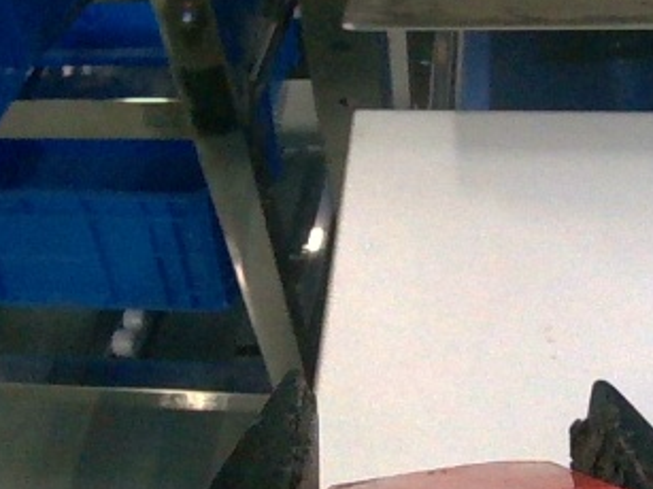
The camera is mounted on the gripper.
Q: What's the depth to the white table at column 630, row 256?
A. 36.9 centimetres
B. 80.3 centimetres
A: A
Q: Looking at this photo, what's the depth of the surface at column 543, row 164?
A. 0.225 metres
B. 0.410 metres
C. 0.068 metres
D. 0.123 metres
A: B
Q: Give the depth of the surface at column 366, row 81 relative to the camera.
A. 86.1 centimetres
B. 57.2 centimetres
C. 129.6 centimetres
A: B
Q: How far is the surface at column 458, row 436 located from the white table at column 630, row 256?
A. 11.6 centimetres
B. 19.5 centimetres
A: A
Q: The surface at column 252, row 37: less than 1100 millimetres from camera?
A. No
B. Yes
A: B
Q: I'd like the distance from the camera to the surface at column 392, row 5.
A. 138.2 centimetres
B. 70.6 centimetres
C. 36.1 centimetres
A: C
